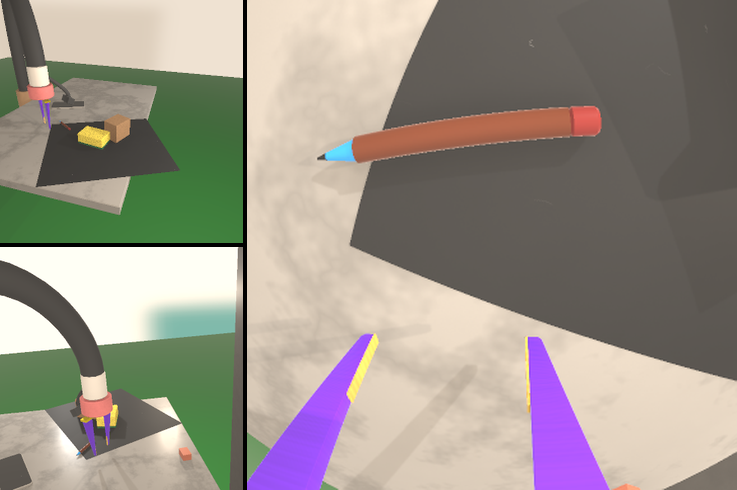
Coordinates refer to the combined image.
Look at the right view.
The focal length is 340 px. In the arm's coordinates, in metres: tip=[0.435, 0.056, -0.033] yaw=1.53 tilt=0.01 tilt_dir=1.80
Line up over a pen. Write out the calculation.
Pen: at (469, 133)
Where the gripper would land: (455, 308)
Offset right in the picture ≈ 0.011 m
Offset up in the picture ≈ 0.066 m
Picture right, in the arm's axes = (cos(yaw), sin(yaw)) = (cos(1.53), sin(1.53)) = (0.041, 0.999)
Picture up, in the arm's axes = (-sin(yaw), cos(yaw)) = (-0.999, 0.041)
Move = offset right * picture right + offset up * picture up = 0.011 * (0.041, 0.999) + 0.066 * (-0.999, 0.041) = (-0.065, 0.014) m
New position = tip + move = (0.435, 0.056) + (-0.065, 0.014) = (0.370, 0.070) m
Distance to move = sqrt((-0.065)^2 + 0.014^2) = 0.066 m
Lined up already (within 0.02 m)? 0.066 >= 0.02, so no
